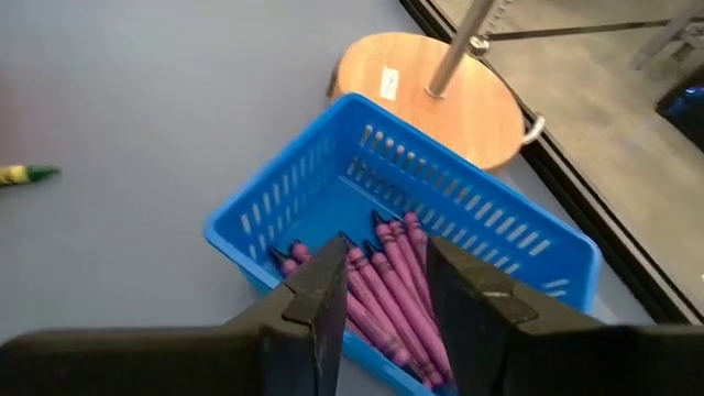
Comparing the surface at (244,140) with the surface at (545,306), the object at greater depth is the surface at (244,140).
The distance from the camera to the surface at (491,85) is 27.2 centimetres.
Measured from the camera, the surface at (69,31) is 25.1 centimetres away.
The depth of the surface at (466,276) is 7.9 centimetres.
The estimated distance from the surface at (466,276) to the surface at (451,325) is 1.5 centimetres.
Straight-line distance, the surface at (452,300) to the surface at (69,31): 31.2 centimetres.
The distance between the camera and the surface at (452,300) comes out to 8.5 centimetres.
